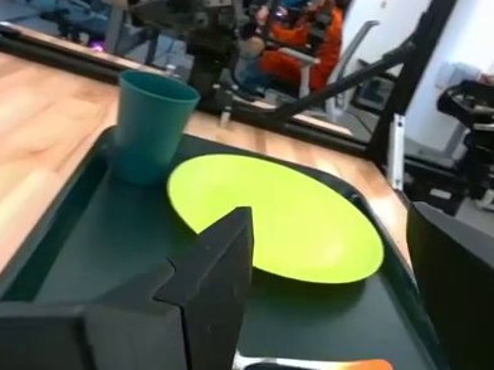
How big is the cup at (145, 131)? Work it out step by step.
Real size ≈ 12.8 cm
Edge pixels: (130, 183), (162, 77)
Size in the image = sqrt((162 - 130)^2 + (183 - 77)^2) = 111 px
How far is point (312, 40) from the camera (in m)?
2.286
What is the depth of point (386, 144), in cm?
81.6
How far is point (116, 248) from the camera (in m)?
0.345
